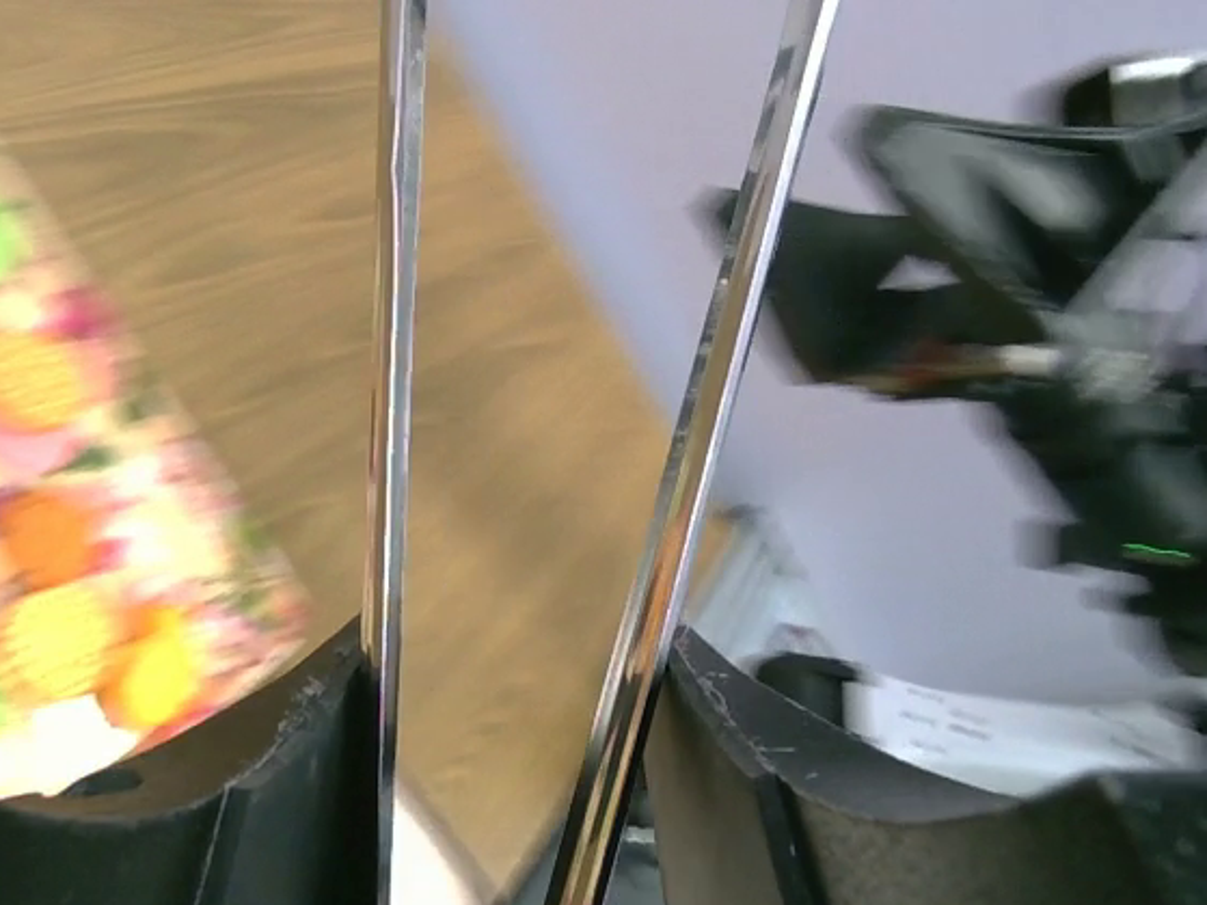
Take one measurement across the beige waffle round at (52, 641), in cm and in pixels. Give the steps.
Physical size ≈ 4.4 cm
Endpoints: (40, 593), (67, 698)
Apparent size = √((67 - 40)² + (698 - 593)²) = 108 px
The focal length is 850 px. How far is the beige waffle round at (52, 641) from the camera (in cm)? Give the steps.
Depth = focal length · physical size / apparent size = 850 · 4.4 / 108 = 34.6 cm
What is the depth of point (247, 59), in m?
0.541
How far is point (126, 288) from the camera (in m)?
0.430
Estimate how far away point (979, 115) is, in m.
0.598
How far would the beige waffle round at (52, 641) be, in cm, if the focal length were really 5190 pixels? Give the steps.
Depth = focal length · physical size / apparent size = 5190 · 4.4 / 108 = 211.4 cm
